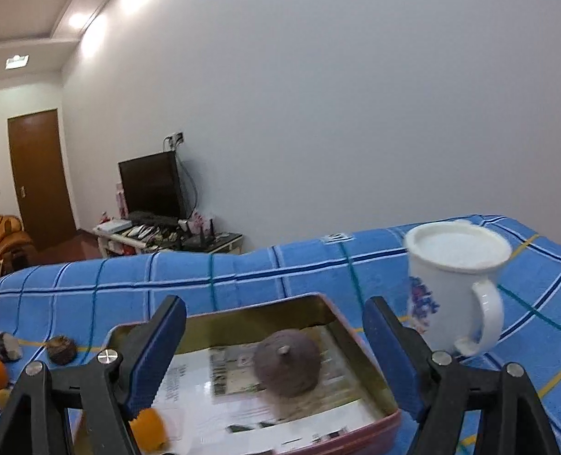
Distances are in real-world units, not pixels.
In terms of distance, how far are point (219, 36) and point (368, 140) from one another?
1.042 meters

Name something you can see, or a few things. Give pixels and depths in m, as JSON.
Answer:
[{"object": "tin", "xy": [316, 454], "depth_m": 0.109}, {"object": "white flowered mug", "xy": [455, 281], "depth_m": 0.177}]

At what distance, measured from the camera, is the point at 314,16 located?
39.87 inches

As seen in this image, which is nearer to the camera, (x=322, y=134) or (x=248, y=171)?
(x=322, y=134)

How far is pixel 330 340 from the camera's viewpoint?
242 mm

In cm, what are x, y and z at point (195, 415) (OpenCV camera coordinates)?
(-6.4, 14.5, 17.4)

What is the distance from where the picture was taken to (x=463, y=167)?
35.63 inches

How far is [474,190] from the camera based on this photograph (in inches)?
35.49

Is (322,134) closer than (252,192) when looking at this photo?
Yes

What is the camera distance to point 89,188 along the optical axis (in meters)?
2.959

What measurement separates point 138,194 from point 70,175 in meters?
2.626

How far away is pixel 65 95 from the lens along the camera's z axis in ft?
9.739

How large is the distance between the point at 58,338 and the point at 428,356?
0.341 metres

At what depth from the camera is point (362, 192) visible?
3.880ft

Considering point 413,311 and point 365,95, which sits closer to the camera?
point 413,311

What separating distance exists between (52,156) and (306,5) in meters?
4.246

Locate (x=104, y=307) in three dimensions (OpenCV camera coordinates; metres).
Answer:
(-0.209, 0.097, 0.279)

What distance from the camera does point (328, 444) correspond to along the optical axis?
10.9cm
